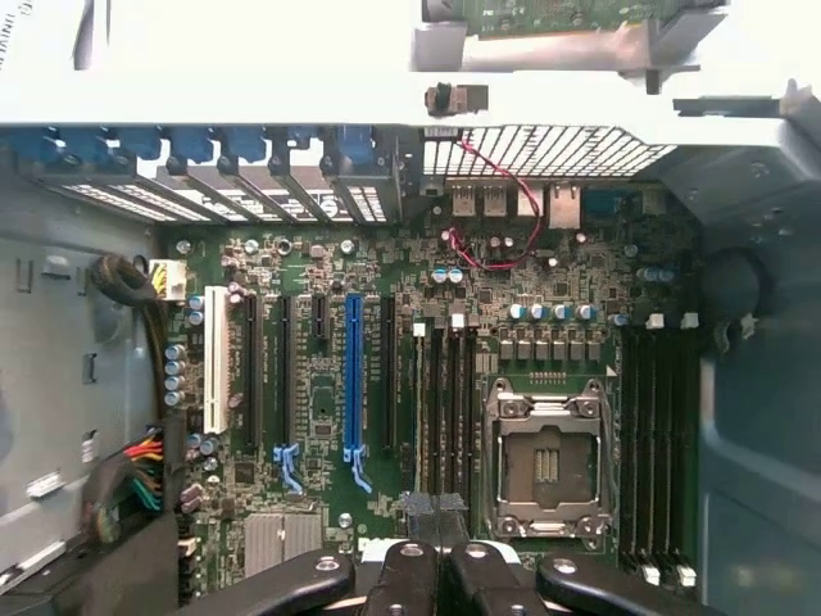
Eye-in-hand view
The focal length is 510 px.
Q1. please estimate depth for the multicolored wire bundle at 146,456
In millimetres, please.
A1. 274 mm

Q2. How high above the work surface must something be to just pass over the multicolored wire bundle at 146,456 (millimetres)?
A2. 38 mm

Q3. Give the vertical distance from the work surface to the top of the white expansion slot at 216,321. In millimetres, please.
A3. 16 mm

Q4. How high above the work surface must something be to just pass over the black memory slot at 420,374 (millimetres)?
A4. 24 mm

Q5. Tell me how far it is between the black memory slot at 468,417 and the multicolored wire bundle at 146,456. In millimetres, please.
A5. 183 mm

